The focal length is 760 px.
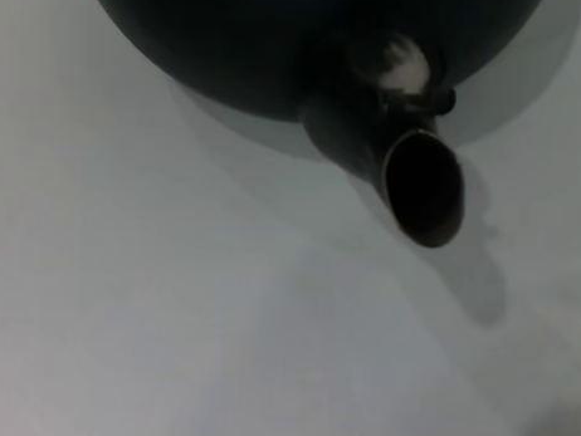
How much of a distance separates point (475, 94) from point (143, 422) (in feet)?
0.424

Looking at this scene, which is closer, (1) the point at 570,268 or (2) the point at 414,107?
(2) the point at 414,107

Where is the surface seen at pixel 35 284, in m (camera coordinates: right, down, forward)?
(-0.067, 0.018, 0.203)

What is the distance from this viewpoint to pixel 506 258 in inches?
8.15

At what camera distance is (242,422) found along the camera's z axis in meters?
0.192

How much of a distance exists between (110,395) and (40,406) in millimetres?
17

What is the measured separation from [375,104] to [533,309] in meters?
0.093

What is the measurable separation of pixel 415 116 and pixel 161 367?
101 millimetres

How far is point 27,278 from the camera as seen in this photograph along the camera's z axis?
0.667 ft

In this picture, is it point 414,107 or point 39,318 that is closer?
point 414,107

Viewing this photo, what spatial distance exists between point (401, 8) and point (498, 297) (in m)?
0.087

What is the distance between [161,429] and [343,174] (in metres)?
0.083

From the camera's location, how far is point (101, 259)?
20.5cm

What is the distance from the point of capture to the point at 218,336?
0.653 feet

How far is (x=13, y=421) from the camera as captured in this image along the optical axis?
19.2 cm

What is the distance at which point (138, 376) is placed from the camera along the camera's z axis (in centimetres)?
19.6

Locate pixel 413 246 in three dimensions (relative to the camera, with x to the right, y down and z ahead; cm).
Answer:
(3.4, 0.8, 20.7)

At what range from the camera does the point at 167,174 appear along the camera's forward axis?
0.213 m

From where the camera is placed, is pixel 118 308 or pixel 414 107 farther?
pixel 118 308

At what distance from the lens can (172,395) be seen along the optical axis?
0.194 meters

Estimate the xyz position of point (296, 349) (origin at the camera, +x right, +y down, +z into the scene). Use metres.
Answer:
(0.001, 0.034, 0.198)
